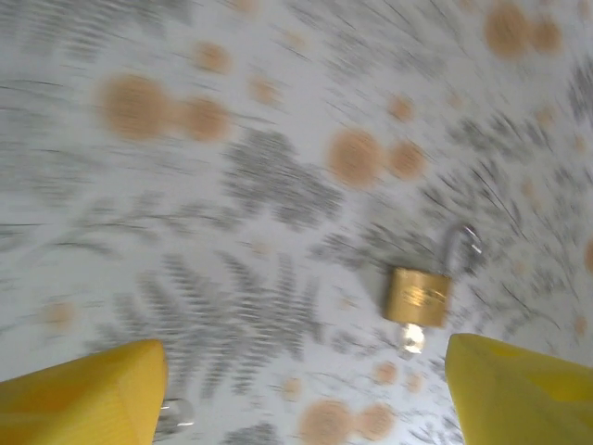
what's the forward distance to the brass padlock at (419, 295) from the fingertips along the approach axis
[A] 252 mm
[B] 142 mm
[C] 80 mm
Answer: B
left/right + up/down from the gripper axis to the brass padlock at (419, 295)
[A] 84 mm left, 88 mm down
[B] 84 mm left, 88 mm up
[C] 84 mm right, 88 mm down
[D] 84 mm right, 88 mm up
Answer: C
